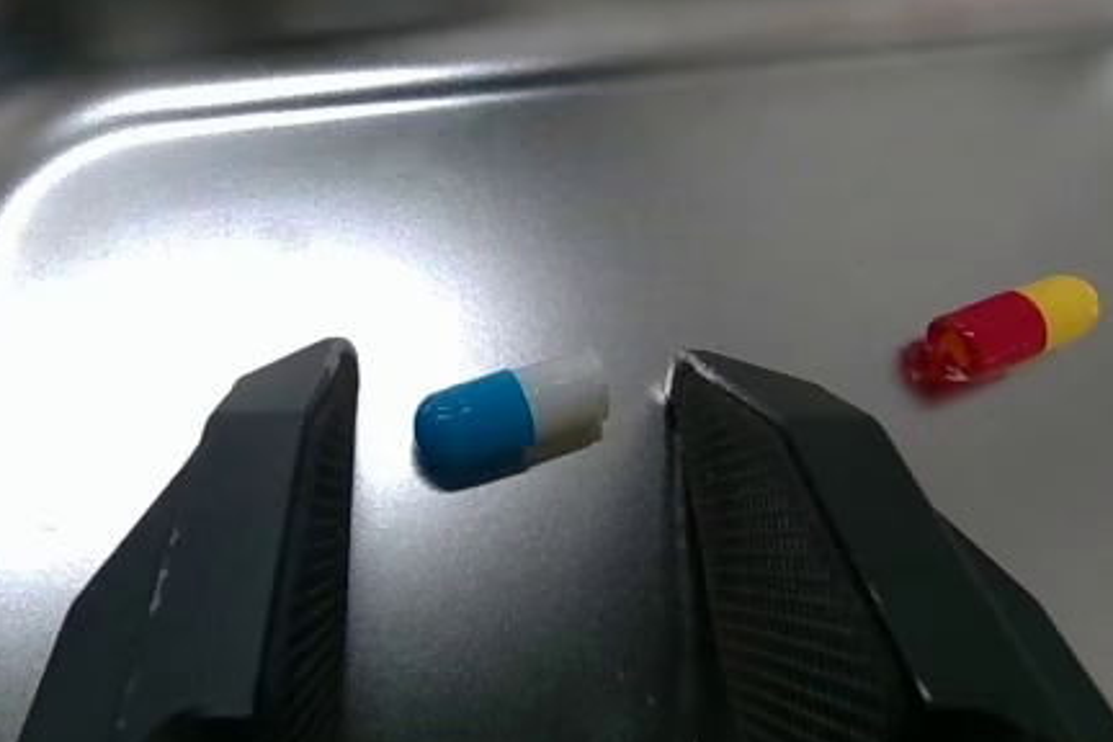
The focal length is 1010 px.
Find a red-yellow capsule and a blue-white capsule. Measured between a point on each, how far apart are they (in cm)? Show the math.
Red-yellow capsule: at (1008, 325), depth ≈ 10.7 cm
Blue-white capsule: at (508, 413), depth ≈ 10.2 cm
Offset in the image plane ≈ 5.5 cm
Depth offset = 10.7 - 10.2 = 0.5 cm
Total distance = √(offset in the image plane² + depth offset²) = √(5.5² + 0.5²) = 5.5 cm
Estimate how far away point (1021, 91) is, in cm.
12.9
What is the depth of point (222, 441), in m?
0.076
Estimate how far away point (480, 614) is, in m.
0.096
